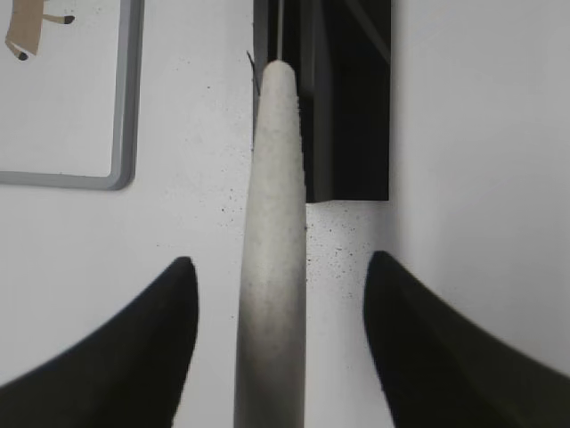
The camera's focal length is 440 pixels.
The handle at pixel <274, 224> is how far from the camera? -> 11.4 cm
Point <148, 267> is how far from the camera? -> 27.6 cm
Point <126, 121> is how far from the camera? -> 27.3 cm
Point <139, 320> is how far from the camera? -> 8.6 cm
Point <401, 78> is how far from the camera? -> 24.9 cm
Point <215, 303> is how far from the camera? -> 26.9 cm
